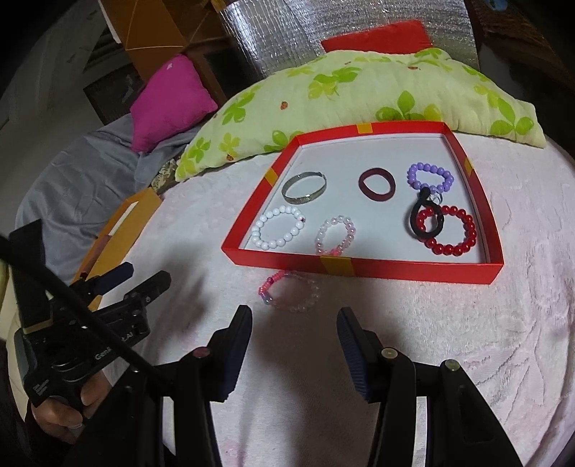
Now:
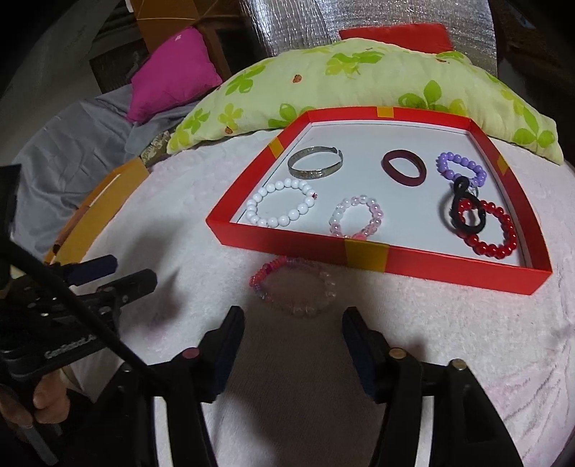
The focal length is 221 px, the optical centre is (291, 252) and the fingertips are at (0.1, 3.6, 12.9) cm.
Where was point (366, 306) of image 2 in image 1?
[341, 302]
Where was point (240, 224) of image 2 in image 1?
[248, 250]
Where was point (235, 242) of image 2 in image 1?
[245, 262]
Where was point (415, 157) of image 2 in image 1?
[387, 173]
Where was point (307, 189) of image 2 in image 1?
[297, 214]
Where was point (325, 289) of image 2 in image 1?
[311, 292]
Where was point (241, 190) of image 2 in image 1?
[246, 218]
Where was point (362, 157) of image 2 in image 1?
[342, 178]
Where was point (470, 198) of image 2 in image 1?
[431, 206]
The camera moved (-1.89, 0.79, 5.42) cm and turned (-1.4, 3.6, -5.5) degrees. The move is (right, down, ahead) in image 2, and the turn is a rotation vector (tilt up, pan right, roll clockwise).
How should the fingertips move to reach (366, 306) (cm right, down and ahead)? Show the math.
Match in image 1: (341, 302)
Lens distortion: small
Corrected for the turn = (341, 302) rotated by (1.4, -3.6, 5.5) degrees = (322, 300)
Parallax in x = 322 - 366 = -44 px
Pixels from centre = 322 - 291 = 31 px
Depth = (focal length * move right - pixels from centre * move ahead) / parallax = (221 * (-1.89) - 31 * 5.42) / (-44) = (-417.69 - 168.02) / (-44) = -585.71 / (-44) = 13.3 cm
Right of the camera ≈ 4.8 cm
Down from the camera ≈ 3.4 cm
Offset = (right, down, depth) - fingertips = (4.8, 3.4, 13.3) - (0.1, 3.6, 12.9) = (4.7, -0.2, 0.4) cm
Would the fingertips close on that exact spot? maybe
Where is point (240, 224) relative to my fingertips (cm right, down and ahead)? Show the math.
Match in image 1: (248, 250)
Lens distortion: small
Corrected for the turn = (248, 250) rotated by (1.4, -3.6, 5.5) degrees = (234, 240)
Parallax in y = 240 - 224 = 16 px
Pixels from centre = 240 - 252 = -12 px
Depth = (focal length * move down - pixels from centre * move ahead) / parallax = (221 * 0.79 - (-12) * 5.42) / 16 = (174.59 - (-65.04)) / 16 = 239.63 / 16 = 15.0 cm
Right of the camera = (x - centre x) * depth / focal length = (240 - 291) * 15.0 / 221 = -3.5 cm
Down from the camera = (y - centre y) * depth / focal length = (224 - 252) * 15.0 / 221 = -1.9 cm
Offset = (right, down, depth) - fingertips = (-3.5, -1.9, 15.0) - (0.1, 3.6, 12.9) = (-3.6, -5.5, 2.1) cm
Would the fingertips close on that exact spot? no
